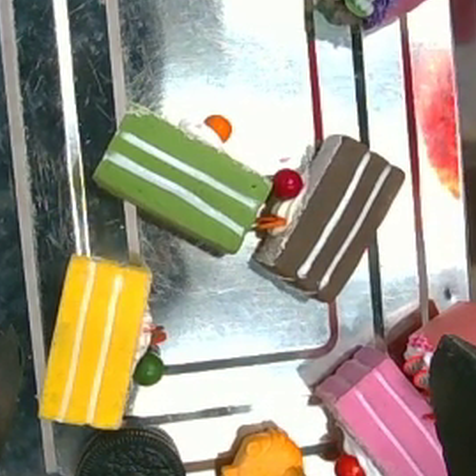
Query: Which direction, right or left, in the image should the pink block sweet at <377, 407> be carried to place it onto the yellow sweet at <103, 307>?
Options: left | right
Result: left
Query: Along the camera's left-right direction, which way would the pink block sweet at <377, 407> have to move to get farther from the yellow sweet at <103, 307>: left or right?
Options: left | right
Result: right
